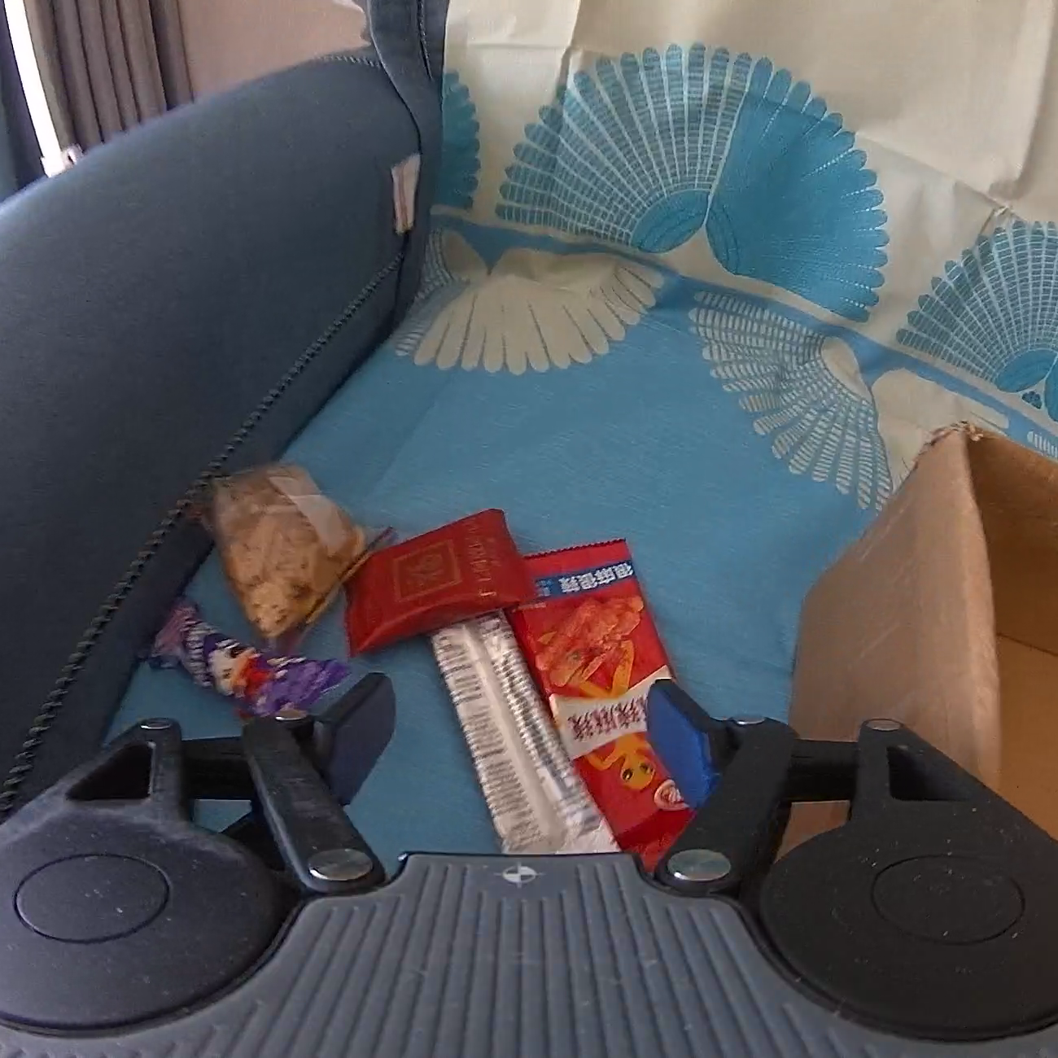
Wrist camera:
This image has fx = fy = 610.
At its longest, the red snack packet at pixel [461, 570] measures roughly 7 cm.
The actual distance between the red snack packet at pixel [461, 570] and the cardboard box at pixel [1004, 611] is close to 25 cm.
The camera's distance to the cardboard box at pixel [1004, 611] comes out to 22 cm.
